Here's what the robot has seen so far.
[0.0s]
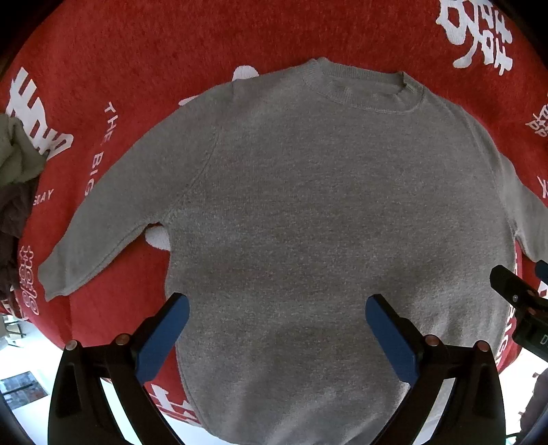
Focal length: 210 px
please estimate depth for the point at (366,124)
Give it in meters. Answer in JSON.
{"estimate_m": 0.167}
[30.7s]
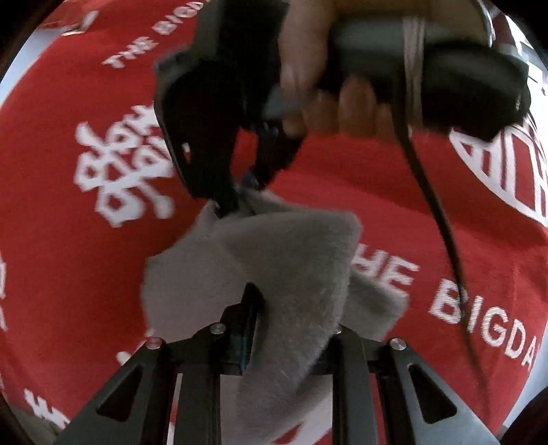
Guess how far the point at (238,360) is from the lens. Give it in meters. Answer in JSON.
{"estimate_m": 0.070}
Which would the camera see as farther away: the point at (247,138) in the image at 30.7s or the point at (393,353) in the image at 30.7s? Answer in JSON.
{"estimate": "point at (247,138) in the image at 30.7s"}
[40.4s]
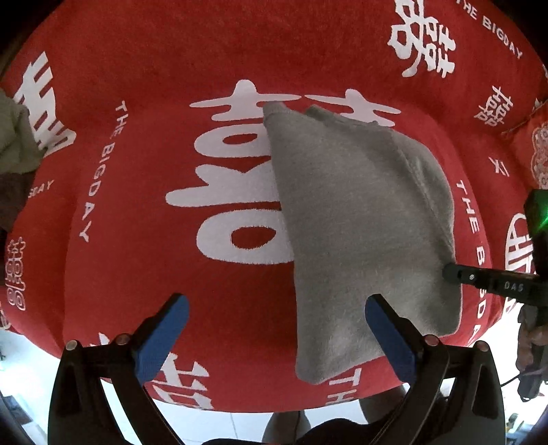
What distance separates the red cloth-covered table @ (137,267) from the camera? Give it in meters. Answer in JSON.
{"estimate_m": 0.209}
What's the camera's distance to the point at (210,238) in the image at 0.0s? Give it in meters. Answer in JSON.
{"estimate_m": 0.160}
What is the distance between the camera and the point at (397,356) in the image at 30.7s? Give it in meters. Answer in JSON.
{"estimate_m": 0.063}
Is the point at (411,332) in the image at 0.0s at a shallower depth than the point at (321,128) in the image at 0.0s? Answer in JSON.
{"estimate": true}
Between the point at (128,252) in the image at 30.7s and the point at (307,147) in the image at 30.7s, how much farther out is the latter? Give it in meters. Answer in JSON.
{"estimate_m": 0.078}
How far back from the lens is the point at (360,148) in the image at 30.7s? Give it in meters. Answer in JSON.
{"estimate_m": 0.271}
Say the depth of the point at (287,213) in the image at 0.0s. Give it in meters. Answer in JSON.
{"estimate_m": 0.159}
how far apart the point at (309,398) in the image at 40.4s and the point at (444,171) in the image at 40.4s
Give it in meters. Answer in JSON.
{"estimate_m": 0.398}
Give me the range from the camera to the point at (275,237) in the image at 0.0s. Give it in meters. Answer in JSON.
{"estimate_m": 0.156}
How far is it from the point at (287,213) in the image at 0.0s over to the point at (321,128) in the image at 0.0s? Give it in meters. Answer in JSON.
{"estimate_m": 0.087}
